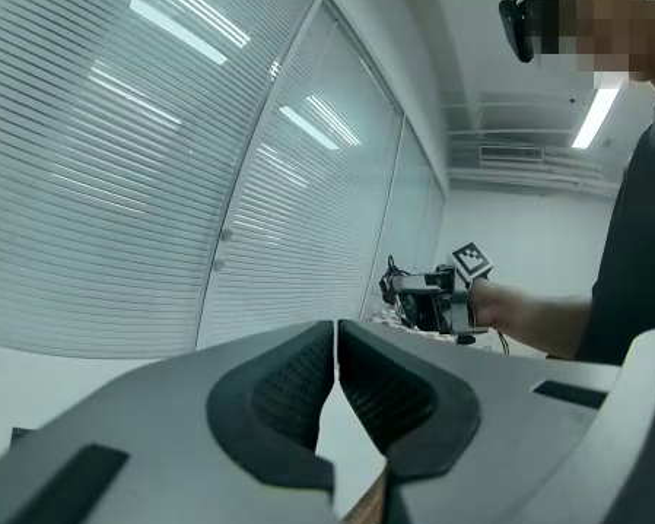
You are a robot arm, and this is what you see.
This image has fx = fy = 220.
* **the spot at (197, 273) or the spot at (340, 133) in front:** the spot at (197, 273)
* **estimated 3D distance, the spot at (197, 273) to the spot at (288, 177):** 0.54 m
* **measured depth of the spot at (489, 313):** 0.33 m
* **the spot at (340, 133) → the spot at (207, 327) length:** 1.14 m
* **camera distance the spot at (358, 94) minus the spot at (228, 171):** 0.42 m
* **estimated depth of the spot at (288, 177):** 0.91 m
